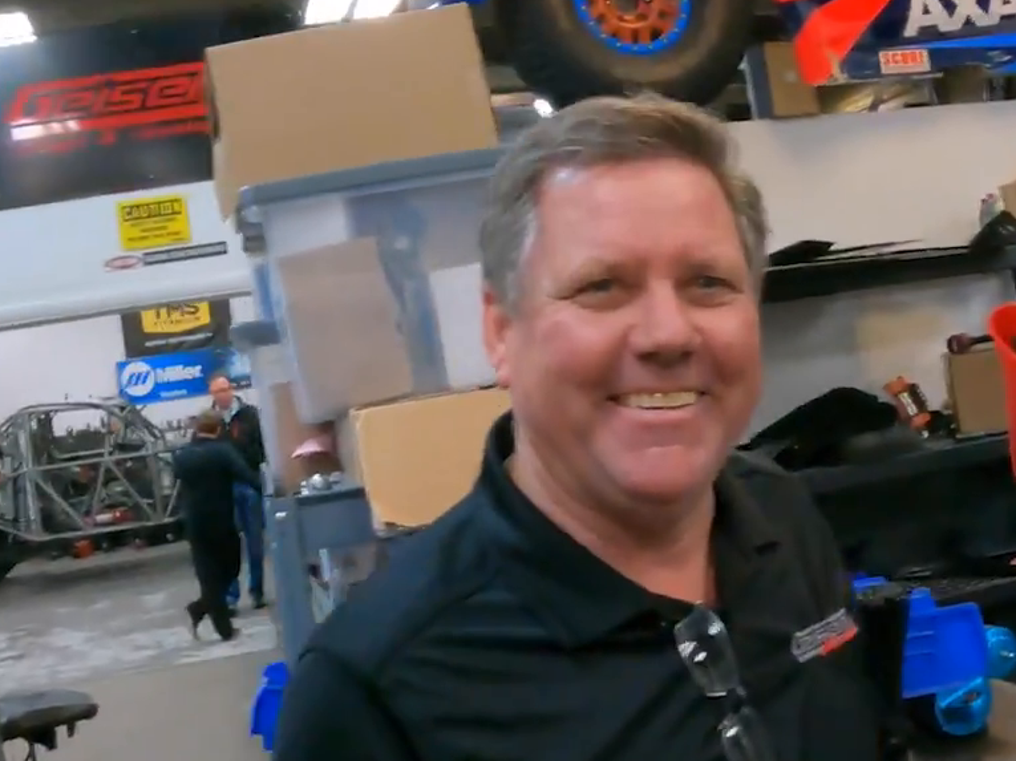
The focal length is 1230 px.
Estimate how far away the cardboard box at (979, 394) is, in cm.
401.2
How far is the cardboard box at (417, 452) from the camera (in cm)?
257.6
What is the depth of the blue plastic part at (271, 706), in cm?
356.1
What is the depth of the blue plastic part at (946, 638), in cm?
232.6
